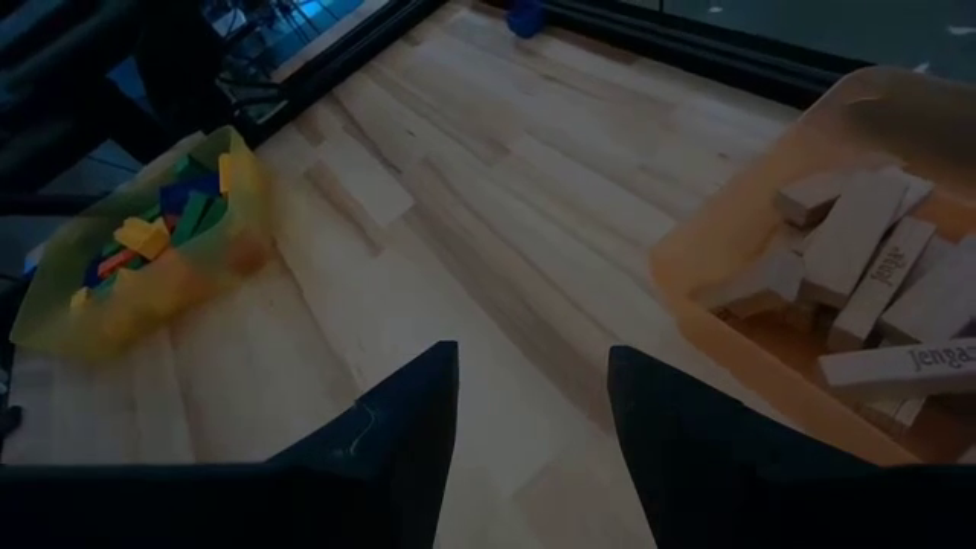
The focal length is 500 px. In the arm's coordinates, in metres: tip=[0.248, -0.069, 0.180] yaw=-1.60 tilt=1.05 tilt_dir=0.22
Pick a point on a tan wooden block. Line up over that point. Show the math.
Tan wooden block: pixel (842, 246)
Spot straight below the gripper: (659, 520)
Gap right in the image ≈ 0.116 m
Gap up in the image ≈ 0.108 m
Image right, in the arm's axes = (cos(yaw), sin(yaw)) = (cos(-1.60), sin(-1.60)) = (-0.029, -1.000)
Image up, in the arm's axes = (-sin(yaw), cos(yaw)) = (1.000, -0.029)
Move = gap right × image right + gap up × image up = 0.116 × (-0.029, -1.000) + 0.108 × (1.000, -0.029) = (0.105, -0.119) m
Target = tip + move = (0.248, -0.069) + (0.105, -0.119) = (0.353, -0.188) m
Length of the move = √(0.105² + (-0.119)²) = 0.159 m
Lined up already (within 0.02 m)? 0.159 ≥ 0.02, so no
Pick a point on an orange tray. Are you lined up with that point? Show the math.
Orange tray: pixel (892, 112)
Spot straight below the gripper: (659, 520)
Gap right in the image ≈ 0.175 m
Gap up in the image ≈ 0.198 m
Image right, in the arm's axes = (cos(yaw), sin(yaw)) = (cos(-1.60), sin(-1.60)) = (-0.029, -1.000)
Image up, in the arm's axes = (-sin(yaw), cos(yaw)) = (1.000, -0.029)
Move = gap right × image right + gap up × image up = 0.175 × (-0.029, -1.000) + 0.198 × (1.000, -0.029) = (0.193, -0.181) m
Target = tip + move = (0.248, -0.069) + (0.193, -0.181) = (0.441, -0.250) m
Length of the move = √(0.193² + (-0.181)²) = 0.265 m
Lined up (within 0.02 m)? 0.265 ≥ 0.02, so no
